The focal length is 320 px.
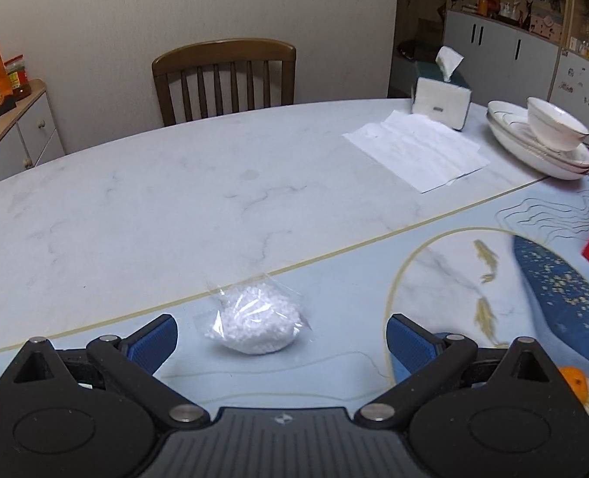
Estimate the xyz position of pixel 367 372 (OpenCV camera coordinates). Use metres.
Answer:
(0.044, 0.081, 0.182)

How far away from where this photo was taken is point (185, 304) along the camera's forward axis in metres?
0.21

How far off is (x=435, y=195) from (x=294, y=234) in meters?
0.16

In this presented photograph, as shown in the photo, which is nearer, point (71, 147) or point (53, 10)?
point (53, 10)

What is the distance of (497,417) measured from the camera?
49 mm

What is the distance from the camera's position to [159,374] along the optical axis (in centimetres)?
17.5

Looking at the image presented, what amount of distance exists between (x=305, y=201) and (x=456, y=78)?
363mm

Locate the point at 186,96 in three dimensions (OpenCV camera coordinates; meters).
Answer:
(-0.356, -0.475, 0.968)

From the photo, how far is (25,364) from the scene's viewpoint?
69mm

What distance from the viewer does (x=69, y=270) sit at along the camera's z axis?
0.23 metres

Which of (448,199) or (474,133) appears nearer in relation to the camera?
(448,199)

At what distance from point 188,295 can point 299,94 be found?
1.11 meters

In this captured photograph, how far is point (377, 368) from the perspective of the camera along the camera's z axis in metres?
0.18

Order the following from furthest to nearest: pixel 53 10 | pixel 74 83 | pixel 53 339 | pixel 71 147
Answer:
pixel 71 147
pixel 74 83
pixel 53 10
pixel 53 339

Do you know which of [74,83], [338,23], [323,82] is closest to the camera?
[74,83]

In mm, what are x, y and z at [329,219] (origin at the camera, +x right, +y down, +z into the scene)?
(30, -17, 284)

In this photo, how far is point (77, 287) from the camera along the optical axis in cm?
21.8

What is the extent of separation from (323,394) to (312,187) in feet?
0.67

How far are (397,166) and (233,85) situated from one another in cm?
84.5

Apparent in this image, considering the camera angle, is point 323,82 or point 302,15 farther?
point 323,82

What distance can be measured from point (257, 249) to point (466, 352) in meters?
0.19

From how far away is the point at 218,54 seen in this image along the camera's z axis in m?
0.89

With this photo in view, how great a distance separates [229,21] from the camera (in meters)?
0.87
